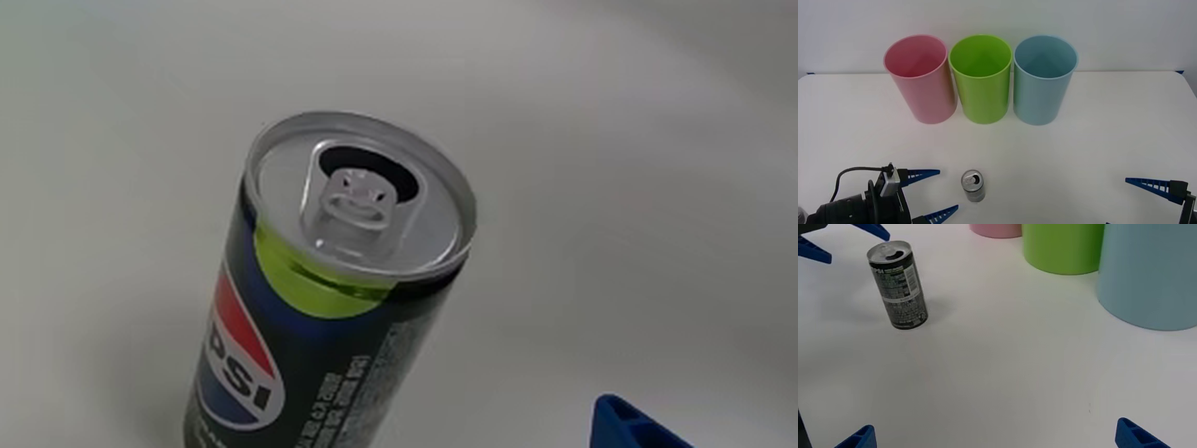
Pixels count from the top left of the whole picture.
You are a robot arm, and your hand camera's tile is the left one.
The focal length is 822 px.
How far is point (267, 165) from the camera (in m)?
0.18
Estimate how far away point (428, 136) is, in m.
0.38
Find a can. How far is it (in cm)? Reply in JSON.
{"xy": [327, 318], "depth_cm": 16.8}
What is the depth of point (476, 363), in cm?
27.9
